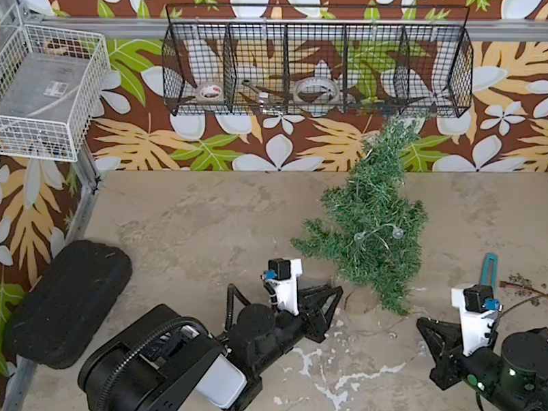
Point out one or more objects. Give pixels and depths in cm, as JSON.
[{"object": "small green christmas tree", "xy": [370, 236], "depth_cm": 78.4}, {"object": "black oval case", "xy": [59, 317], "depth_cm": 91.1}, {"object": "white square wire basket", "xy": [36, 90], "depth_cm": 87.5}]
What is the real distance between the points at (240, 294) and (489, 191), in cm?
70.8
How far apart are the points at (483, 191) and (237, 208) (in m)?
0.595
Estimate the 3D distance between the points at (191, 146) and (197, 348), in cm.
75.9
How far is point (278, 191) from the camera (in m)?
1.216
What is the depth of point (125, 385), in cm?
50.2
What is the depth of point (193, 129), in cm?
117.4
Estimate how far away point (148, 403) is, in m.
0.486
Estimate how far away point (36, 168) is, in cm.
104.5
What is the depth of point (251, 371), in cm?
74.2
